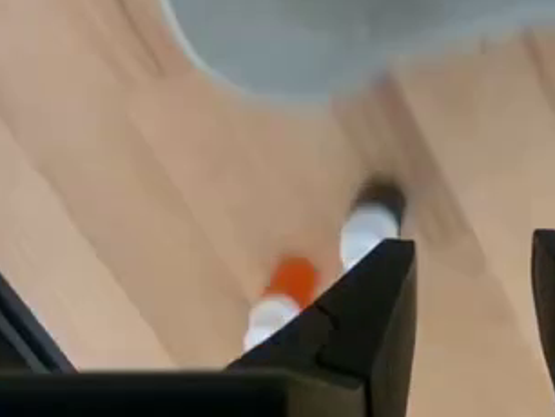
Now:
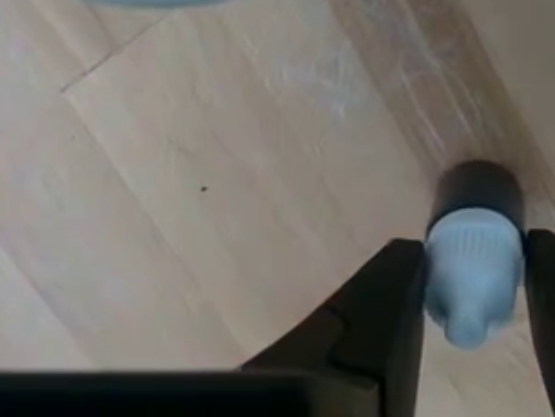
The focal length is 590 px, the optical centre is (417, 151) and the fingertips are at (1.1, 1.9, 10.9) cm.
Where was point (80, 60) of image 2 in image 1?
[136, 78]
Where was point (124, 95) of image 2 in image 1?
[165, 103]
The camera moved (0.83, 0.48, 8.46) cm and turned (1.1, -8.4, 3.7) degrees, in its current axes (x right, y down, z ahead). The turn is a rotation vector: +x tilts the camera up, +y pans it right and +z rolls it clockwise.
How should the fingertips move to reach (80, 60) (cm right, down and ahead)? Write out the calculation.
Same point in image 1: (136, 78)
Lens distortion: small
With the camera's turn undone = (136, 78) rotated by (-1.1, 8.4, -3.7) degrees = (233, 108)
Shift in x = 233 - 80 = 153 px
Pixels from centre = 233 - 417 = -184 px
Depth = (focal length * move right - pixels from centre * move ahead) / shift = (590 * 0.83 - (-184) * 8.46) / 153 = (489.7 - (-1556.64)) / 153 = 2046.34 / 153 = 13.4 cm
Right of the camera = (x - centre x) * depth / focal length = (80 - 417) * 13.4 / 590 = -7.7 cm
Down from the camera = (y - centre y) * depth / focal length = (60 - 151) * 13.4 / 590 = -2.1 cm
Offset = (right, down, depth) - fingertips = (-7.7, -2.1, 13.4) - (1.1, 1.9, 10.9) = (-8.8, -4.0, 2.5) cm
Between the fingers? no
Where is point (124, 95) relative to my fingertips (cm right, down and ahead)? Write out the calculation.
Same point in image 1: (165, 103)
Lens distortion: small
With the camera's turn undone = (165, 103) rotated by (-1.1, 8.4, -3.7) degrees = (260, 129)
Shift in x = 260 - 124 = 136 px
Pixels from centre = 260 - 417 = -157 px
Depth = (focal length * move right - pixels from centre * move ahead) / shift = (590 * 0.83 - (-157) * 8.46) / 136 = (489.7 - (-1328.22)) / 136 = 1817.92 / 136 = 13.4 cm
Right of the camera = (x - centre x) * depth / focal length = (124 - 417) * 13.4 / 590 = -6.7 cm
Down from the camera = (y - centre y) * depth / focal length = (95 - 151) * 13.4 / 590 = -1.3 cm
Offset = (right, down, depth) - fingertips = (-6.7, -1.3, 13.4) - (1.1, 1.9, 10.9) = (-7.8, -3.2, 2.5) cm
Between the fingers? no
